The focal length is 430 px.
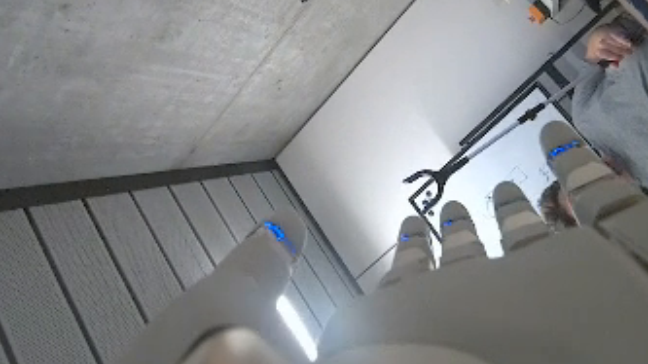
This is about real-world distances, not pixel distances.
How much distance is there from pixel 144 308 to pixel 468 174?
4.736ft

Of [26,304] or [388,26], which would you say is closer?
[26,304]

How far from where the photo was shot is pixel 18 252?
1.457 metres

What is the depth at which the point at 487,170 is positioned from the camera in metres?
1.954

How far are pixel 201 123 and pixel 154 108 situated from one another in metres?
0.298

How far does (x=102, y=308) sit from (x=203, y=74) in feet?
2.723

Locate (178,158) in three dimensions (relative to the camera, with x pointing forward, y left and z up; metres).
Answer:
(2.069, 0.672, 0.108)

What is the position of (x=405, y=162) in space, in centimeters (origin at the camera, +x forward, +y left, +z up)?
(238.4, -46.6, 10.6)

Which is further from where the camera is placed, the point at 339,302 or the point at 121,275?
the point at 339,302

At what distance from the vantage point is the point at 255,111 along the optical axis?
217.7 centimetres

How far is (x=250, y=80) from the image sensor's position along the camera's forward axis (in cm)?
193.2

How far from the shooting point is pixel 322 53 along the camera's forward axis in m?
2.131

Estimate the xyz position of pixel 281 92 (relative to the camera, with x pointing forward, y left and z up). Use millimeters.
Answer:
(2195, 210, 426)

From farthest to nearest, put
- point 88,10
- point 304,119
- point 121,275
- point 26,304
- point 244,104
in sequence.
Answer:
point 304,119, point 244,104, point 121,275, point 26,304, point 88,10

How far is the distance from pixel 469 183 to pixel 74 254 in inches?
63.75

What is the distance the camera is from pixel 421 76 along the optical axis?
2.300m

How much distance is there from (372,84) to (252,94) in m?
0.758

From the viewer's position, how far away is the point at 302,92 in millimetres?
2335

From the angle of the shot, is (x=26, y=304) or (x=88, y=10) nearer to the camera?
(x=88, y=10)

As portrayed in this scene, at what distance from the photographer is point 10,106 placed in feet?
4.186

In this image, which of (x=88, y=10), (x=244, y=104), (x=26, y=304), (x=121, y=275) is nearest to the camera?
(x=88, y=10)

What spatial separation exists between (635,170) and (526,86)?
604 mm

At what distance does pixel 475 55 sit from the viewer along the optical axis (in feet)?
7.048
